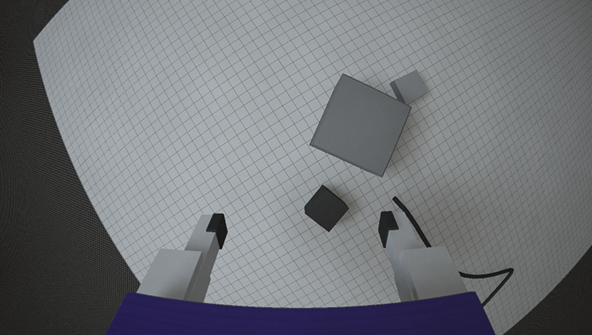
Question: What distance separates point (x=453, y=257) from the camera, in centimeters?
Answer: about 28.0 centimeters

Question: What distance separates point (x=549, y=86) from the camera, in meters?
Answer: about 0.261 meters

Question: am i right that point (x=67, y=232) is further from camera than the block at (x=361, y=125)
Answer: yep

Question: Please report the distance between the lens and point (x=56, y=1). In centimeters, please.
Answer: about 92.2 centimeters

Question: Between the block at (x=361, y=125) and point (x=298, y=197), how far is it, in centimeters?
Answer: about 10.3 centimeters

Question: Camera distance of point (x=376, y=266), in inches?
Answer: about 11.1 inches

